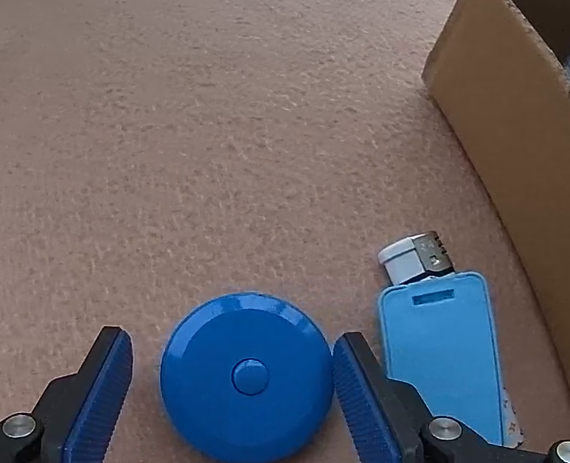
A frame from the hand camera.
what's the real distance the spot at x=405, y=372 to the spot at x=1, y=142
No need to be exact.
0.17 m

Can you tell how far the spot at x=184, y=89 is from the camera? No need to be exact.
0.17 m

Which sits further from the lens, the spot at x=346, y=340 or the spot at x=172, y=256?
The spot at x=172, y=256

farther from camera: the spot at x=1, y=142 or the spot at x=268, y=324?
The spot at x=1, y=142

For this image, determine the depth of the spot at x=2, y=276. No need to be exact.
0.13 m

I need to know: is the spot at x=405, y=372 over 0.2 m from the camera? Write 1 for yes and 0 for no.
0

